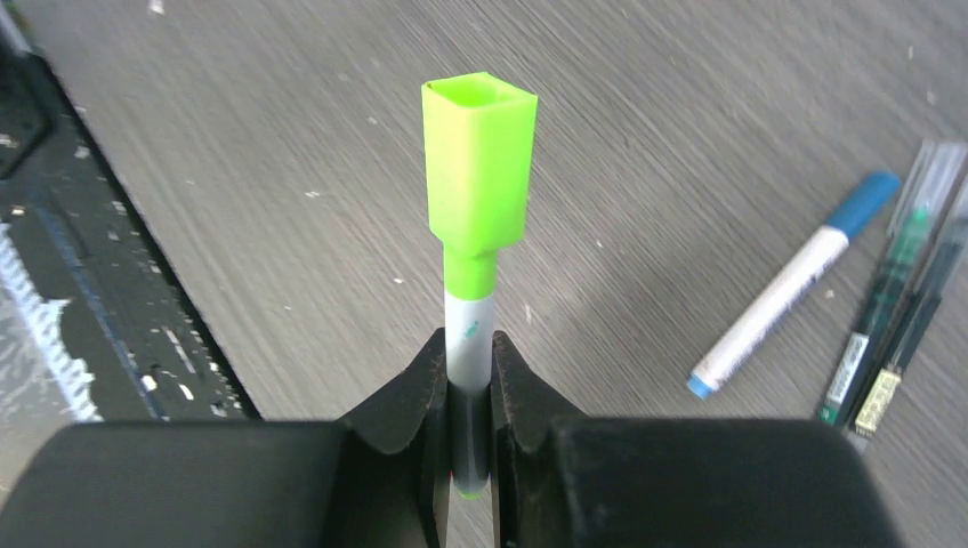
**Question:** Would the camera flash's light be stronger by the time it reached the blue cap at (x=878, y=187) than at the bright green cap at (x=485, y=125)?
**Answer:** no

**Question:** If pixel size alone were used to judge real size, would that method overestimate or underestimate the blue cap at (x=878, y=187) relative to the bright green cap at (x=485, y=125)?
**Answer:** underestimate

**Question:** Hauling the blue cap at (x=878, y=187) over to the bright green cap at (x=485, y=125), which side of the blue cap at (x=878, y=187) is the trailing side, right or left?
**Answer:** right

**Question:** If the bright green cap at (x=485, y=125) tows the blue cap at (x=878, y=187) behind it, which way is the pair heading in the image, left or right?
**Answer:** left

